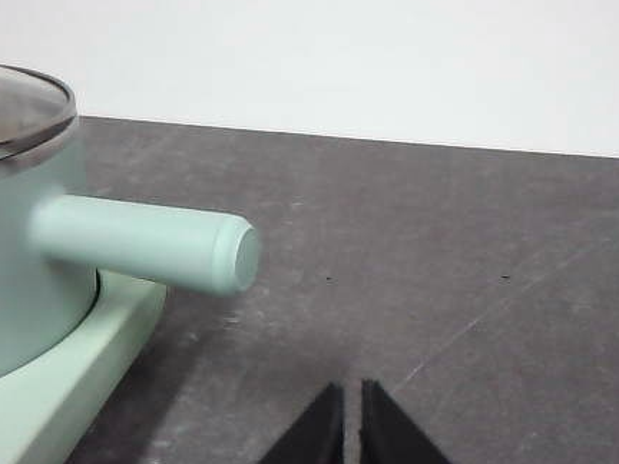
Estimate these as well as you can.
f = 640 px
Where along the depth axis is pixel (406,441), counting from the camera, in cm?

It's roughly 9.4cm from the lens.

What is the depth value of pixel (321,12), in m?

Estimated at 0.690m.

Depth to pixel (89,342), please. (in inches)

I'd estimate 11.3in.

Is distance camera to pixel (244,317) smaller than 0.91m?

yes

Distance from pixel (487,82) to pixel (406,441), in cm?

Looks like 65.3cm.

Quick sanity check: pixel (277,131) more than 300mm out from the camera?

yes

